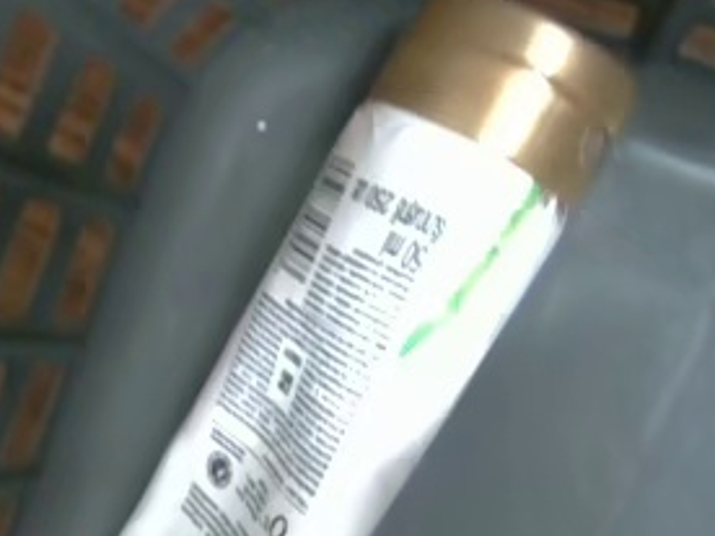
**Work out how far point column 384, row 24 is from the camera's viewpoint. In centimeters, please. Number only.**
20.6

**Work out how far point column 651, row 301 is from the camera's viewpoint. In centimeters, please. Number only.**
20.0

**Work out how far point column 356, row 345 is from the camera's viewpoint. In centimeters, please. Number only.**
16.7

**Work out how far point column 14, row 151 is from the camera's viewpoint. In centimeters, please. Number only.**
15.6

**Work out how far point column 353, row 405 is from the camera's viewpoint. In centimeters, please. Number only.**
16.5

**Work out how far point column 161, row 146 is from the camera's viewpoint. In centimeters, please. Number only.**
20.6

